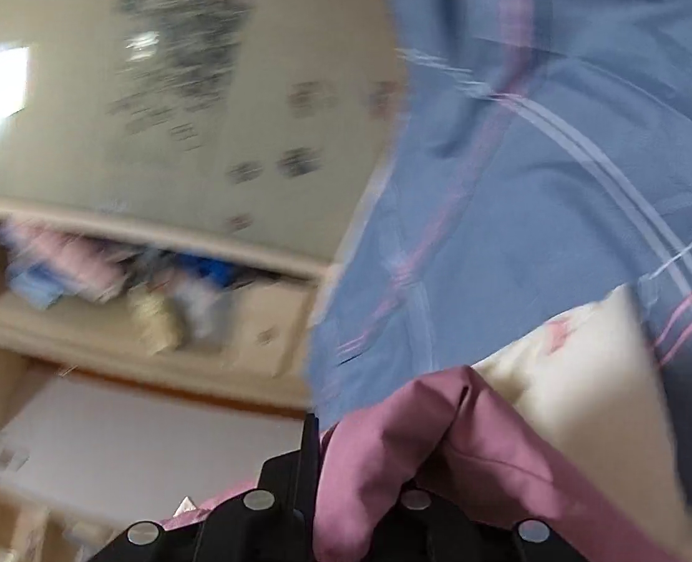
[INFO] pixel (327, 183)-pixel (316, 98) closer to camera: Pixel (316, 98)
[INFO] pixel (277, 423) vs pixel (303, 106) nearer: Pixel (303, 106)
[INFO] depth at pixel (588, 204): 26 cm
